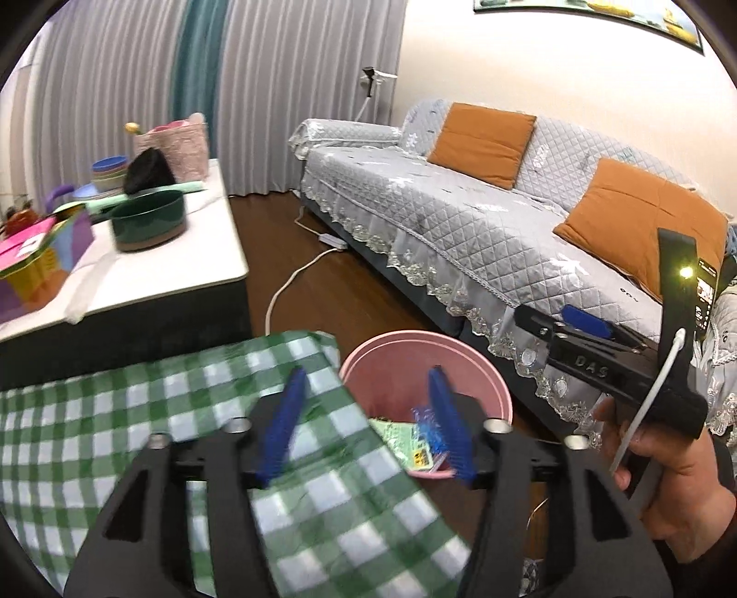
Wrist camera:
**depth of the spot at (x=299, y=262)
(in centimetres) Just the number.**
117.0

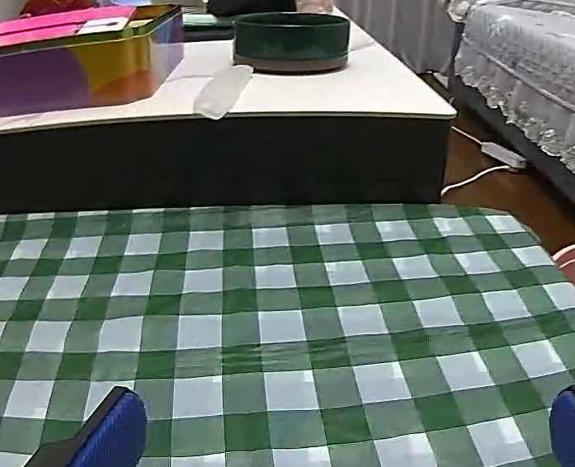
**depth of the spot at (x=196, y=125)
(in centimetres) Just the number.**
44.5

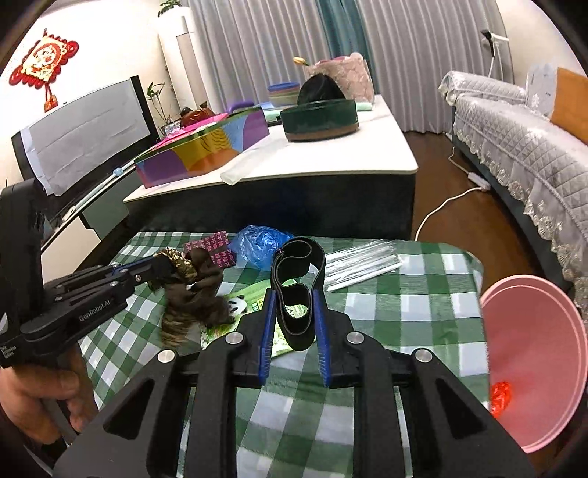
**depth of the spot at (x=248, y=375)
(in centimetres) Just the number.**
6.3

